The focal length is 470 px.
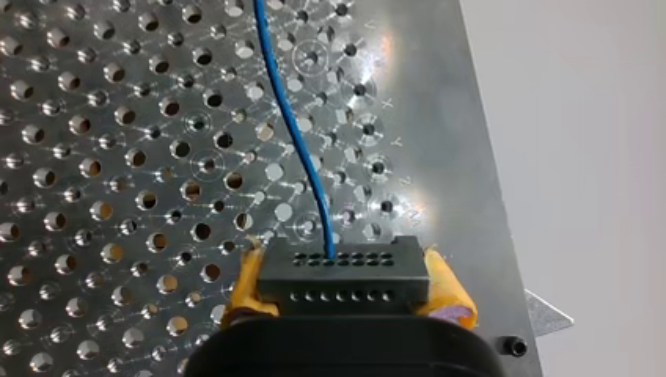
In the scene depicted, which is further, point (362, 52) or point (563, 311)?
point (563, 311)

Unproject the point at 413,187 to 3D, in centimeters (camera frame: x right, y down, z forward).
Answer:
(4.0, -0.7, 23.9)

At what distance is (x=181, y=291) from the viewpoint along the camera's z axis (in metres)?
0.221

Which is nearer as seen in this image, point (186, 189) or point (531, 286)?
point (186, 189)

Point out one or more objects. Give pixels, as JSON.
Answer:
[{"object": "blue cable", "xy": [291, 124]}, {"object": "black connector", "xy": [343, 275]}]

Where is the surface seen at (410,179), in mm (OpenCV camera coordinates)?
(38, -11, 239)

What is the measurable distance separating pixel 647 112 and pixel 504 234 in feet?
0.391

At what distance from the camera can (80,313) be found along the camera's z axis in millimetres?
214

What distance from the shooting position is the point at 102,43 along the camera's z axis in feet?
0.712

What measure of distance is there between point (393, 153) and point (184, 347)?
137 millimetres

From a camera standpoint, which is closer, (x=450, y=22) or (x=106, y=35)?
(x=106, y=35)

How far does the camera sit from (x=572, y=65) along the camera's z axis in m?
0.266

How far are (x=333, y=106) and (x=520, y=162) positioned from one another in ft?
0.363

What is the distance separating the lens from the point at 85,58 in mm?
217

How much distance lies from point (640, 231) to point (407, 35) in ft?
0.580

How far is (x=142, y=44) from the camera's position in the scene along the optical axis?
22.0cm

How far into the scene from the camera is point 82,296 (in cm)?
21.4

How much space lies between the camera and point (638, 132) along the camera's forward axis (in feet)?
0.900
